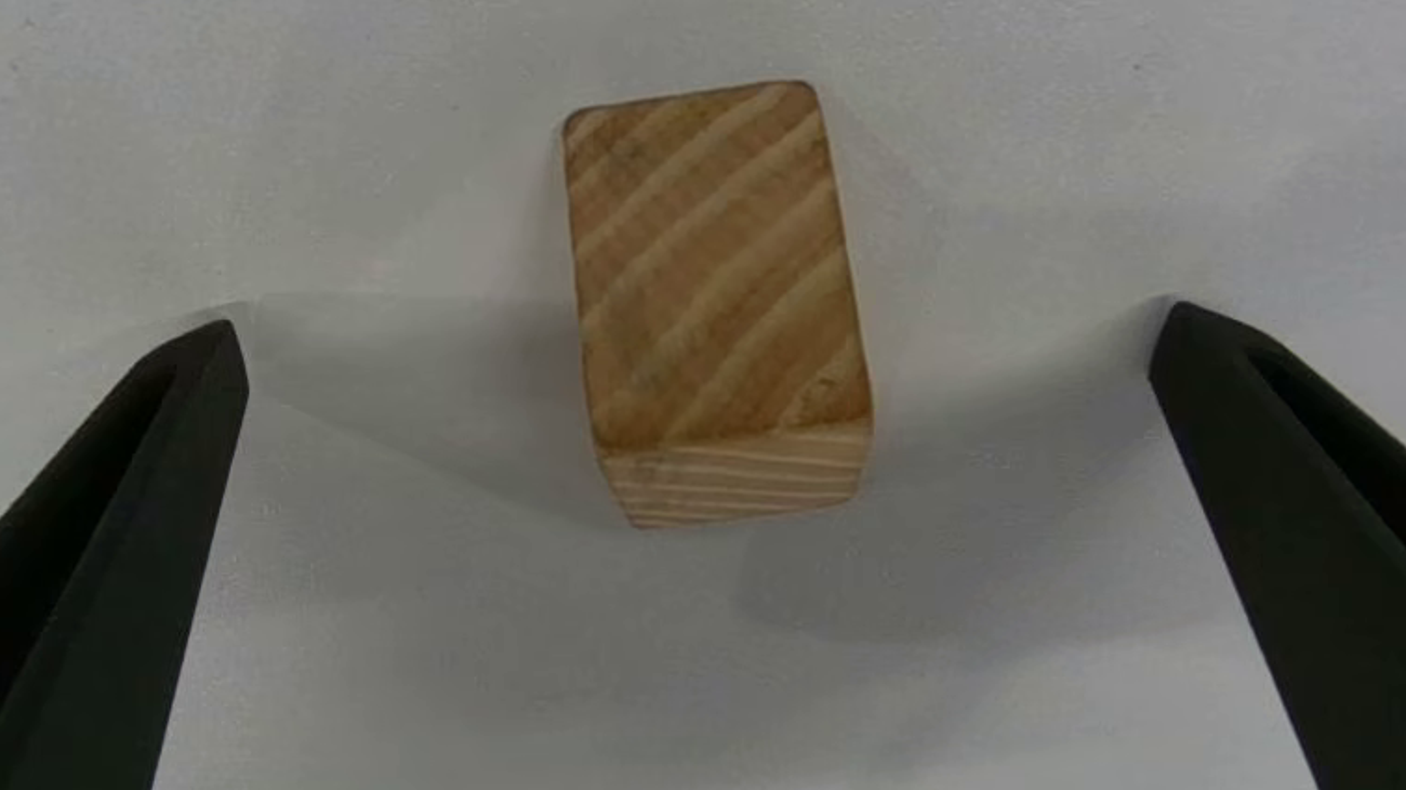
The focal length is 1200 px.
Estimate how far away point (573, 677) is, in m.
0.15
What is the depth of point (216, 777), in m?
0.16
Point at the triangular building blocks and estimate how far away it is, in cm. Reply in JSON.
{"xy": [713, 300], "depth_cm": 10.8}
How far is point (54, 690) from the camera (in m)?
0.08
